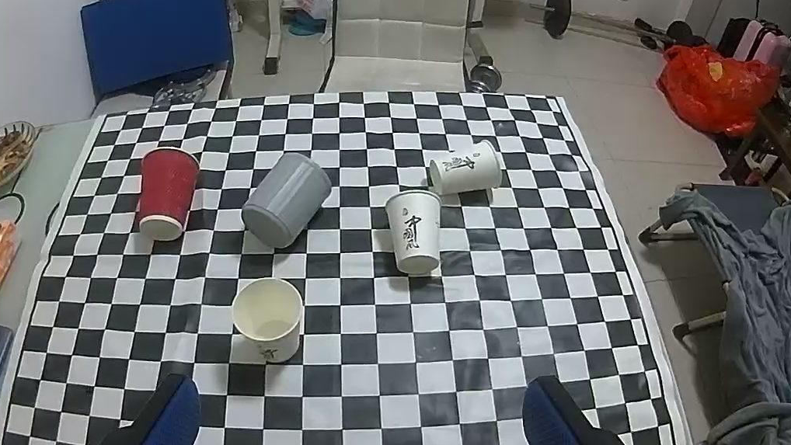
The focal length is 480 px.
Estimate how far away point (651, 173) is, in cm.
179.6
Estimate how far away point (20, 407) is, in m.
0.492
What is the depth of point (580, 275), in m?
0.628
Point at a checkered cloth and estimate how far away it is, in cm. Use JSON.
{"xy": [392, 428], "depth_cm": 51.0}
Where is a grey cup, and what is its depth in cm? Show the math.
Location: (283, 203)
Opposite edges: (256, 237), (316, 163)
Size in pixels = √((316 − 256)² + (237 − 163)²) = 95 px
Actual size ≈ 12.4 cm
Depth = focal length × actual size ÷ size in pixels = 480 × 12.4 ÷ 95 = 62.7 cm
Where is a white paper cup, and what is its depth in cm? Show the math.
Location: (266, 308)
Opposite edges: (232, 318), (301, 322)
Size in pixels = √((301 − 232)² + (322 − 318)²) = 69 px
Actual size ≈ 7.4 cm
Depth = focal length × actual size ÷ size in pixels = 480 × 7.4 ÷ 69 = 51.5 cm
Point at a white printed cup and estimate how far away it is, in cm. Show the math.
Location: (473, 168)
Opposite edges: (428, 173), (501, 162)
Size in pixels = √((501 − 428)² + (173 − 162)²) = 74 px
Actual size ≈ 10.7 cm
Depth = focal length × actual size ÷ size in pixels = 480 × 10.7 ÷ 74 = 69.4 cm
